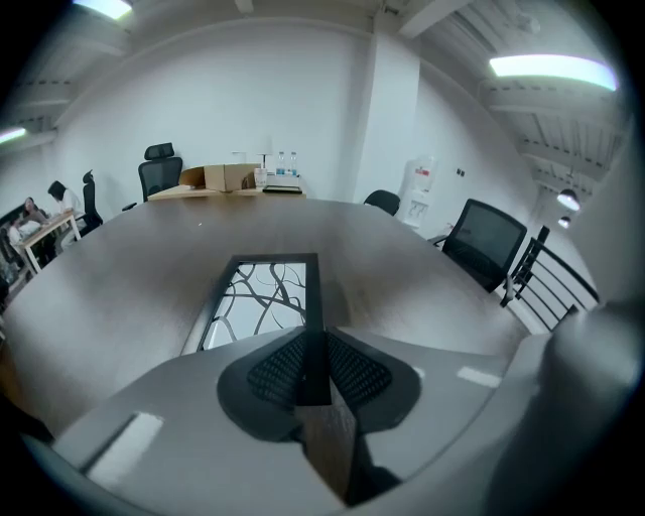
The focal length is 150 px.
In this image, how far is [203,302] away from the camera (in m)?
0.132

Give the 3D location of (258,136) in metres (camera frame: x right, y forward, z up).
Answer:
(-0.601, 1.147, 1.124)

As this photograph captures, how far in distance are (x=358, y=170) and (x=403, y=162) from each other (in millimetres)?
522

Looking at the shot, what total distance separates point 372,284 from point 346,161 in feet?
5.278

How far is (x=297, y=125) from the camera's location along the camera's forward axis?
115.9cm

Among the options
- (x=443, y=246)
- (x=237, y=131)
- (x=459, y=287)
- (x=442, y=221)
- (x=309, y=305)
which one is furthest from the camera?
(x=442, y=221)

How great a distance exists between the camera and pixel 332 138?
127.8 centimetres

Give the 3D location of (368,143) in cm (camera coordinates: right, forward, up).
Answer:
(41.8, 118.1, 103.7)

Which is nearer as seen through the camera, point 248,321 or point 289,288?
point 248,321

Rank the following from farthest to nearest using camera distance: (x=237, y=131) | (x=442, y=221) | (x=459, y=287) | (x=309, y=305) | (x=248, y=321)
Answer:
(x=442, y=221)
(x=237, y=131)
(x=459, y=287)
(x=309, y=305)
(x=248, y=321)

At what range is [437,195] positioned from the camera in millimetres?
1780

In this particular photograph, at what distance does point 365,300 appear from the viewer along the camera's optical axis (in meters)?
0.175

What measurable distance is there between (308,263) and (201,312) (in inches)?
5.67

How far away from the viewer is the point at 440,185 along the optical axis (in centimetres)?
170.6

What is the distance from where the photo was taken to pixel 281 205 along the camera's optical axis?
48.3cm

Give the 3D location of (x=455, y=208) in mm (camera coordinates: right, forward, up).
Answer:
(2102, 1916, 770)

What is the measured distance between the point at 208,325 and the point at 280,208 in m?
0.397

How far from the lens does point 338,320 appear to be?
0.482 feet

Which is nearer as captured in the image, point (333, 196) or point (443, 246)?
point (443, 246)

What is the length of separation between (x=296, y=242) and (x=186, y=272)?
0.587 ft

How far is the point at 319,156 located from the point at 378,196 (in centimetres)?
70.4

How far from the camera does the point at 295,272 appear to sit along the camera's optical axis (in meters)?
0.193

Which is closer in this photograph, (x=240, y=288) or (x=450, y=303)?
(x=240, y=288)
